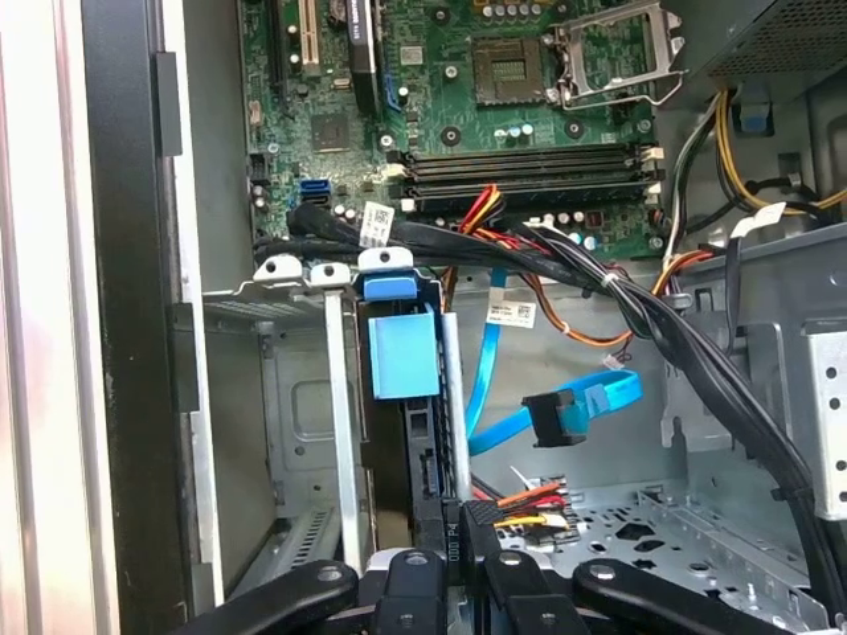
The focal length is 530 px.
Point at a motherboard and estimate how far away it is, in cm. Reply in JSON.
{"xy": [404, 105], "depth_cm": 31.2}
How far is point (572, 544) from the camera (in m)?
0.268
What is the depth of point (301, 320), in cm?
31.1
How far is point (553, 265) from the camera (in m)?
0.256
